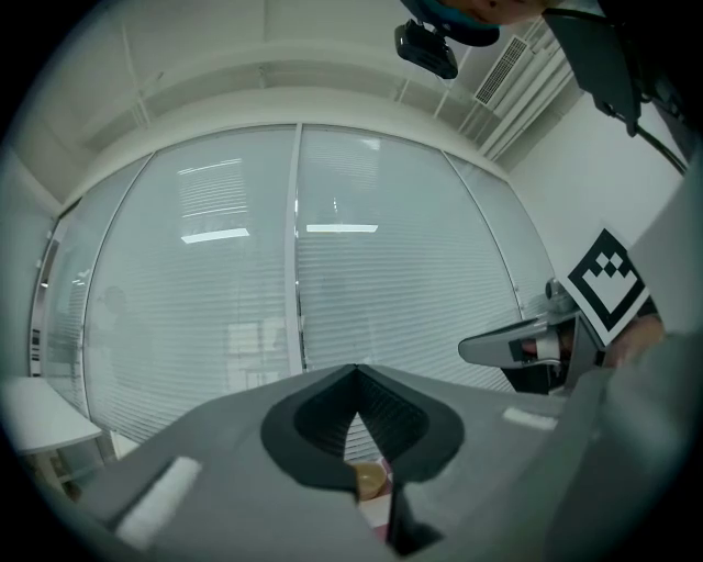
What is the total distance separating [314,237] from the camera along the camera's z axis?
0.53 m

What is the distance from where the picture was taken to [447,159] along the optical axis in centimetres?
96.8

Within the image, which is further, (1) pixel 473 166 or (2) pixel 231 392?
(1) pixel 473 166

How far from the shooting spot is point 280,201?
536mm

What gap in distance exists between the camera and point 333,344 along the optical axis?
0.43 metres

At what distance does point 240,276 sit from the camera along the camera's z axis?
42.4 centimetres

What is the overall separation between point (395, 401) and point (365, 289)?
0.44 meters

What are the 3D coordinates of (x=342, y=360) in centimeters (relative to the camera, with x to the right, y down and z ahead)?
(-3.0, 21.5, 42.1)

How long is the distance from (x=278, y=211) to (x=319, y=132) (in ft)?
2.21

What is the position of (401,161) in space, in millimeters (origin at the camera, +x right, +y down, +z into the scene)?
(274, -680, 802)

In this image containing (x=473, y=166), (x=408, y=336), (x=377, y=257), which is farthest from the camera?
(x=473, y=166)

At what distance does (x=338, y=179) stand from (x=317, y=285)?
482 millimetres

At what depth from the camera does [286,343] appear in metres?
0.40

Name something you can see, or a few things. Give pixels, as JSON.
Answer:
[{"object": "bowl", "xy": [368, 479]}]

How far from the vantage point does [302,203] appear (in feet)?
1.84

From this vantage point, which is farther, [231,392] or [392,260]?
[392,260]

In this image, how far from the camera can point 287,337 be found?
39.8cm

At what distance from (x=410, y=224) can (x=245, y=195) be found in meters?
0.65
